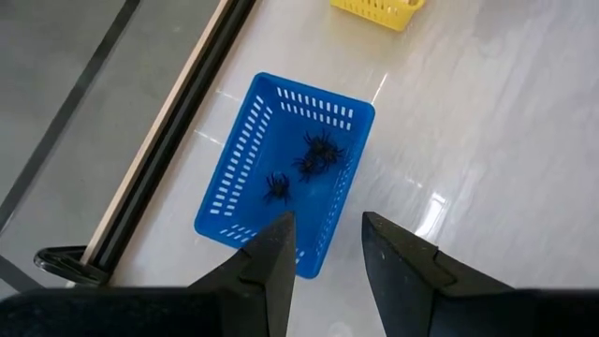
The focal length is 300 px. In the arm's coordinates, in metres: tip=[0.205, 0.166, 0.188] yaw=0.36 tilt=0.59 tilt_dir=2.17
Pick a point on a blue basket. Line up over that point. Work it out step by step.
Blue basket: pixel (290, 109)
Going straight down, the gripper lands at: (345, 233)
Offset right in the image: about -0.050 m
Offset up in the image: about 0.125 m
Image right, in the arm's axes = (cos(yaw), sin(yaw)) = (cos(0.36), sin(0.36)) = (0.936, 0.352)
Image up, in the arm's axes = (-sin(yaw), cos(yaw)) = (-0.352, 0.936)
Move = offset right * image right + offset up * image up = -0.050 * (0.936, 0.352) + 0.125 * (-0.352, 0.936) = (-0.091, 0.099) m
Goal = tip + move = (0.205, 0.166) + (-0.091, 0.099) = (0.114, 0.265) m
Distance to move = sqrt((-0.091)^2 + 0.099^2) = 0.134 m
Lined up before the move (within 0.02 m)? 0.134 >= 0.02, so no
